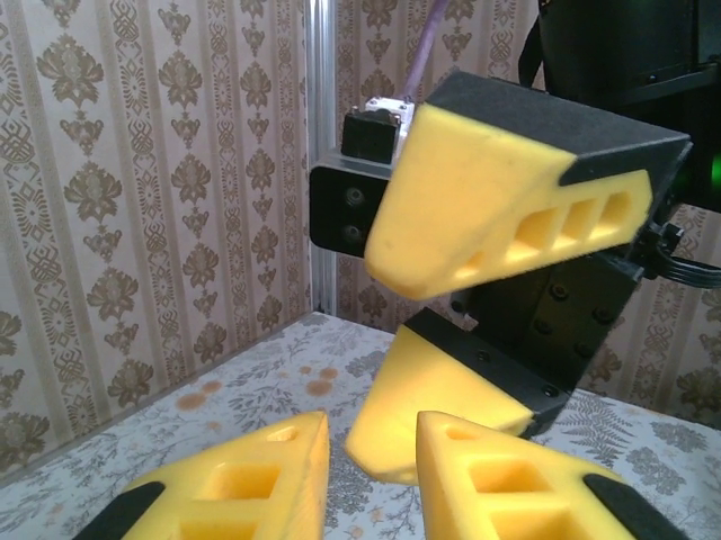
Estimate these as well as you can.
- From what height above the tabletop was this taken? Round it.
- Roughly 15 inches
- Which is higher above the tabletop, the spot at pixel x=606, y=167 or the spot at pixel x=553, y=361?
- The spot at pixel x=606, y=167
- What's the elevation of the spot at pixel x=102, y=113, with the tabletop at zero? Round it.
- Roughly 15 inches
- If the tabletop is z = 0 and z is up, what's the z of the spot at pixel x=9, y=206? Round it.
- Roughly 11 inches
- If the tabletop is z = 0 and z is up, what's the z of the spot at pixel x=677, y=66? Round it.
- Roughly 16 inches
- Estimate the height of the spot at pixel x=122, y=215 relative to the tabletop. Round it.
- Roughly 10 inches
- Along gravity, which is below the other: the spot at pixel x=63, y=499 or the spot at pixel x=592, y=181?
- The spot at pixel x=63, y=499
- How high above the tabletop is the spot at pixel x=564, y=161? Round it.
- Roughly 15 inches
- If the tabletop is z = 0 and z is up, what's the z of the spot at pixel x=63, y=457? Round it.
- Roughly 0 inches
